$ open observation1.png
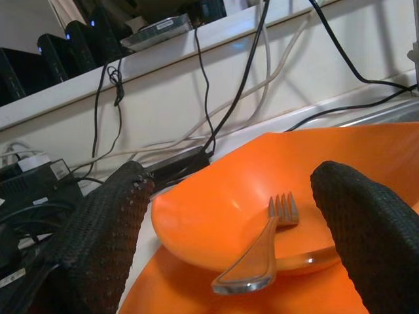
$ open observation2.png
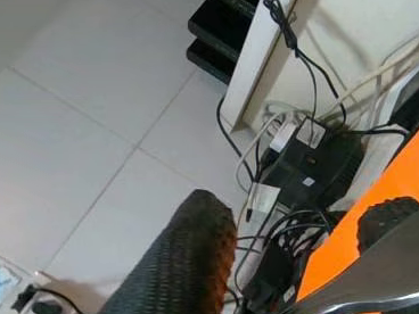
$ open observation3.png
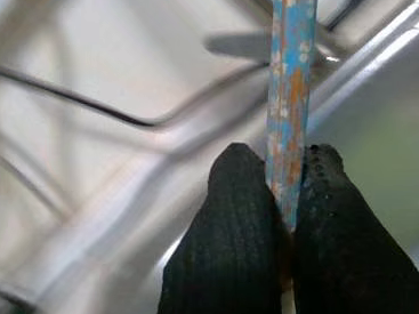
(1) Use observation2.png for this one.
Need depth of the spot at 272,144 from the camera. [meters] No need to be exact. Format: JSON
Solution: {"estimate_m": 0.69}
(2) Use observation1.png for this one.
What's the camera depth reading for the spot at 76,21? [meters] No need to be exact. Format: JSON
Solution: {"estimate_m": 0.53}
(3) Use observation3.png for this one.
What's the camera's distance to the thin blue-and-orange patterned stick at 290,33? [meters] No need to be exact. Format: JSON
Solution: {"estimate_m": 0.08}
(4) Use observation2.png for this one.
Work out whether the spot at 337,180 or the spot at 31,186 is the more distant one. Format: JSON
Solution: {"estimate": "spot at 31,186"}
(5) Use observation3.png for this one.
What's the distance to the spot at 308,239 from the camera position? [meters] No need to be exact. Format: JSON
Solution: {"estimate_m": 0.07}
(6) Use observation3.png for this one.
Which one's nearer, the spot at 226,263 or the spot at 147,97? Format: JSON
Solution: {"estimate": "spot at 226,263"}
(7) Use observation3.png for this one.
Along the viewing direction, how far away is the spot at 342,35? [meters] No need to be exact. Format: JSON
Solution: {"estimate_m": 0.34}
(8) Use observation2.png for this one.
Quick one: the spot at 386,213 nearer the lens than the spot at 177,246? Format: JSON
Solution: {"estimate": false}
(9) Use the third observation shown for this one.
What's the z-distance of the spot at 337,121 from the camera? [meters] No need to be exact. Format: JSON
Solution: {"estimate_m": 0.30}
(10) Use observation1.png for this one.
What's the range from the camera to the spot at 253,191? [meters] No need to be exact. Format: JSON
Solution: {"estimate_m": 0.28}
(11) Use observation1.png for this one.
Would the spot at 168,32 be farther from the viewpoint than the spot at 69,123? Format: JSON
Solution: {"estimate": false}
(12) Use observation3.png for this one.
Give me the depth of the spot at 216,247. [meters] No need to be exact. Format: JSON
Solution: {"estimate_m": 0.07}
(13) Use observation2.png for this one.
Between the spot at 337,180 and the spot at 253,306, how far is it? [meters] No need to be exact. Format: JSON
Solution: {"estimate_m": 0.21}
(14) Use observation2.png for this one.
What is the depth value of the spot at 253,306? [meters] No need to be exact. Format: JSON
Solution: {"estimate_m": 0.58}
